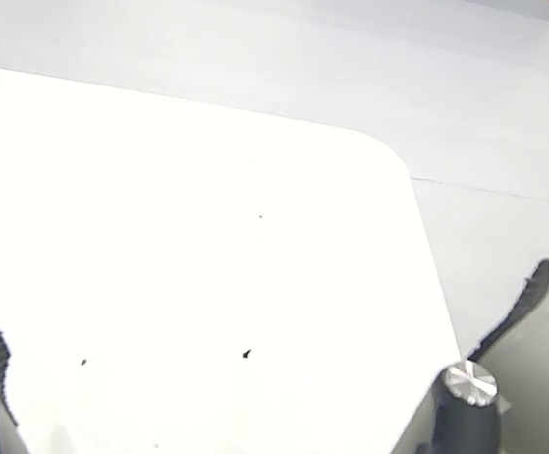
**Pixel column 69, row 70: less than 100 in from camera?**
Yep.

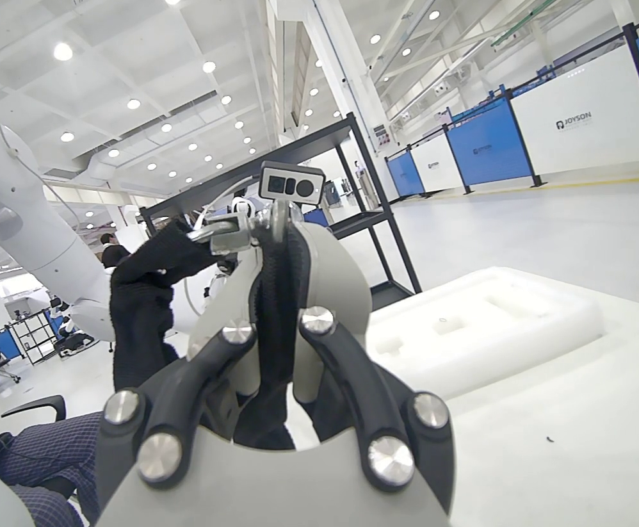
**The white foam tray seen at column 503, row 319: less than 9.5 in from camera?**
Nope.

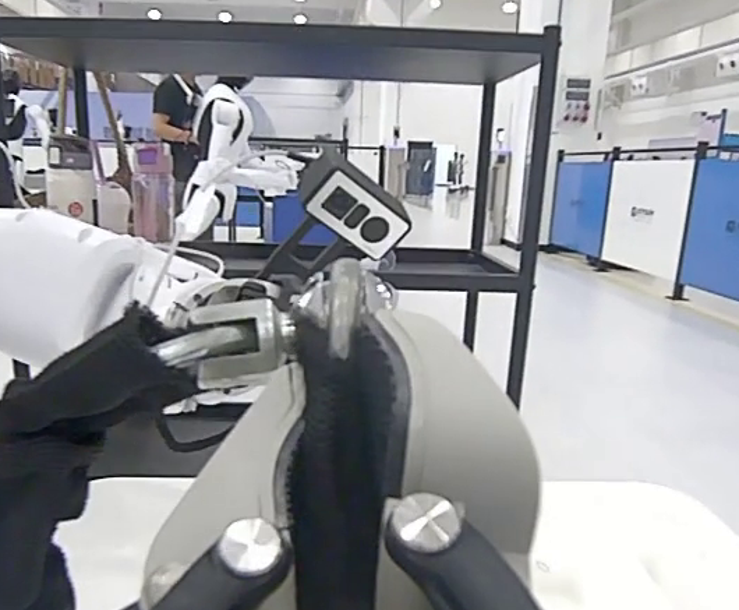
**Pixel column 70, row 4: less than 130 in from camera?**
Nope.

